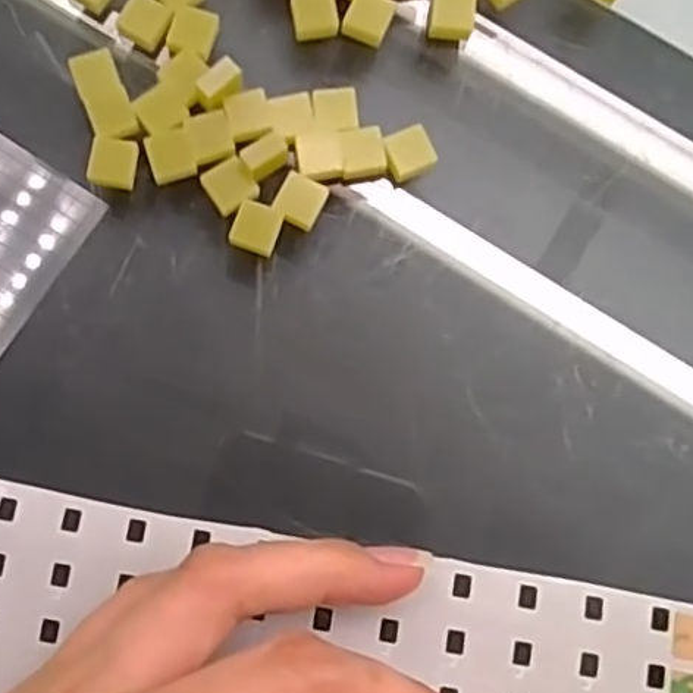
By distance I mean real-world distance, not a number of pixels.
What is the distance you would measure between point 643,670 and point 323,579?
0.252 feet

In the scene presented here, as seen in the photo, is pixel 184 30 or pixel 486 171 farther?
pixel 486 171

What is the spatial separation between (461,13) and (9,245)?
241.2 cm

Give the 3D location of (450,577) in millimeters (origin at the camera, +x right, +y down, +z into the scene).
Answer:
(22, 51, 192)

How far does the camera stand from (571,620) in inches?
7.62

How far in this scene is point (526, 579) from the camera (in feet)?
0.637

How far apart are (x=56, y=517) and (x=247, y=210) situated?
3.20 inches

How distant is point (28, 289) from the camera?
242.5 cm

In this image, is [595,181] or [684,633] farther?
[595,181]

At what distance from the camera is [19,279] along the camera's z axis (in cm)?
240.5

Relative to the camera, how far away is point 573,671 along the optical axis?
0.192 metres

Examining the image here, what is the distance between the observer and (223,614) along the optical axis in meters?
0.160

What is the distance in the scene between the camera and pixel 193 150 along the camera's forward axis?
19.9 cm

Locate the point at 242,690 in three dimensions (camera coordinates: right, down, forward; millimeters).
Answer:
(-18, 60, 148)

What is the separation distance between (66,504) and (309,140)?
10.1cm

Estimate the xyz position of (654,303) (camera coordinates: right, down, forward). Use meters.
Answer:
(0.338, -0.048, 0.990)

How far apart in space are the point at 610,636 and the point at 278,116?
13.9cm

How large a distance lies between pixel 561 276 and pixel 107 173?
0.872m

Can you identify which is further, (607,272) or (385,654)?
(607,272)

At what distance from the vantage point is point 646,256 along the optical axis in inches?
38.51

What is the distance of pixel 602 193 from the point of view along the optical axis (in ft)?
3.192
